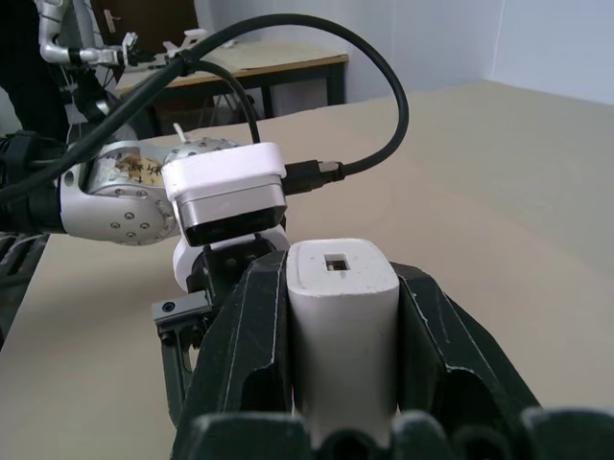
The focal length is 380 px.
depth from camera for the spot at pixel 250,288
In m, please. 0.07 m.
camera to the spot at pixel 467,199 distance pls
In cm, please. I'd say 39 cm.
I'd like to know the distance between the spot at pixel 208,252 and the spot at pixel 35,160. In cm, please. Just about 12 cm.
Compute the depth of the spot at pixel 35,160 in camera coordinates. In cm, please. Close to 22 cm.
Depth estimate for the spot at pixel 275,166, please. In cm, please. That's 15 cm.
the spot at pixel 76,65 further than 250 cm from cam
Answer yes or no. no
